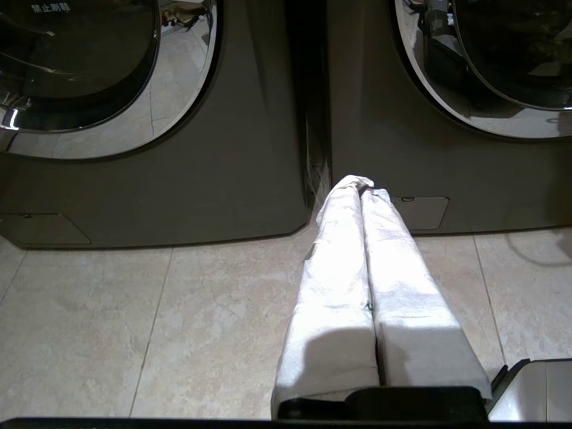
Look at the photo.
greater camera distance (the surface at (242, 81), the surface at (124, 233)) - The surface at (124, 233).
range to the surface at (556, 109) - 0.52 m.
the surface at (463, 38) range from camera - 0.46 m.
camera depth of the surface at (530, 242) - 0.79 m.
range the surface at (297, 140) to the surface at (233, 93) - 0.16 m.
